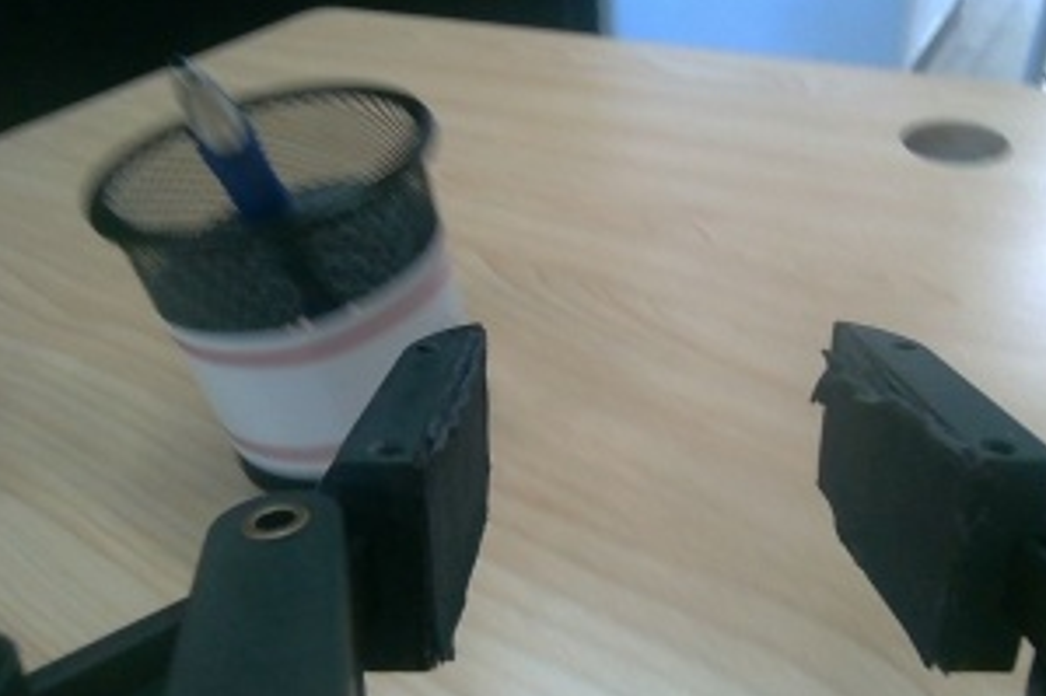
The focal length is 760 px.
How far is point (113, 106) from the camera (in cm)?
53.1
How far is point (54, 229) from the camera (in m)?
0.39
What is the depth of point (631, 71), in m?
0.49
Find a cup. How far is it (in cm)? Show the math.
Pixel: (299, 295)
Opposite edges: (177, 342), (430, 184)
Apparent span = √((430 - 177)² + (342 - 184)²) = 298 px
Real span ≈ 7.7 cm
Distance = focal length × real span / apparent span = 760 × 7.7 / 298 = 19.6 cm
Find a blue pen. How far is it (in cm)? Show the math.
Pixel: (232, 152)
Opposite edges: (200, 155), (248, 126)
Apparent span = √((248 - 200)² + (155 - 126)²) = 56 px
Real span ≈ 1.3 cm
Distance = focal length × real span / apparent span = 760 × 1.3 / 56 = 17.6 cm
